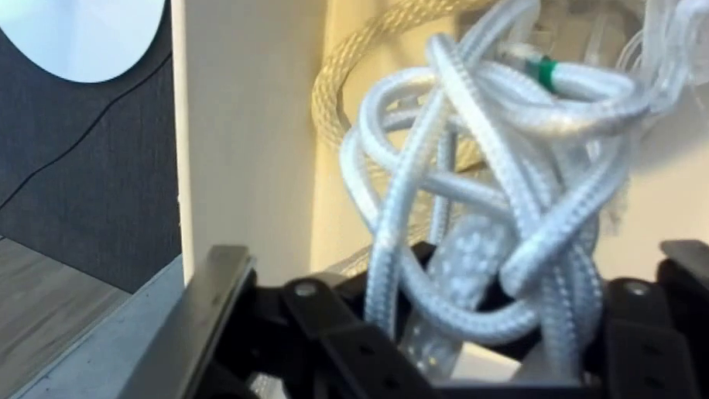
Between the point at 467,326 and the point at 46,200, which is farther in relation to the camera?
the point at 46,200

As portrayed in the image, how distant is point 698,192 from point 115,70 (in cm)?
131.0

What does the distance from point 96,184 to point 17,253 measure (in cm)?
41.9

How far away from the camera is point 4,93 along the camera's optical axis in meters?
1.53

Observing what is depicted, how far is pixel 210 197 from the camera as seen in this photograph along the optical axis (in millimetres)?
293

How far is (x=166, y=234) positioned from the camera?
1.52 meters

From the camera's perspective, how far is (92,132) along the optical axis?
1.47 m

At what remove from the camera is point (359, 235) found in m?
0.43

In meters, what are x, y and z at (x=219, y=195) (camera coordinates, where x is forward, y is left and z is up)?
(0.301, 0.072, 0.002)

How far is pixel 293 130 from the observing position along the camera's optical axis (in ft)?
1.23

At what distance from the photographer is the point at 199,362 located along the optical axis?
0.10 m

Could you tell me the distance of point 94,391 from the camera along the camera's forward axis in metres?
0.64

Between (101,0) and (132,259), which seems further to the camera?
(132,259)

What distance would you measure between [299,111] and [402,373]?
29.9 cm

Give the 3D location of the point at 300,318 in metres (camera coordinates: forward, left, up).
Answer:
(0.115, 0.011, -0.024)

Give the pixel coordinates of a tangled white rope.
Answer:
(494, 158)

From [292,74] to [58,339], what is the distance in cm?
139.6

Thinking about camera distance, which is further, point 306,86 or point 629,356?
point 306,86
